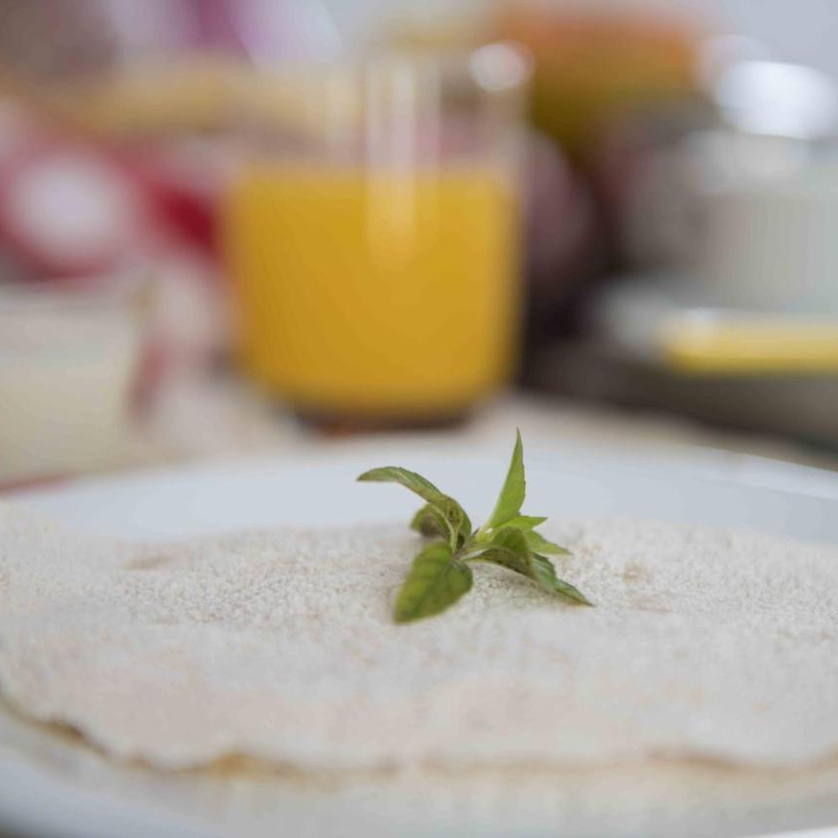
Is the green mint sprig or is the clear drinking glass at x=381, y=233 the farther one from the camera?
The clear drinking glass.
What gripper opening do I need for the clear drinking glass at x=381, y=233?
8.2 centimeters.
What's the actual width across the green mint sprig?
3.3 centimeters.
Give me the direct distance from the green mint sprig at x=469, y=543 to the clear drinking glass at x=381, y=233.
24.1 centimeters.
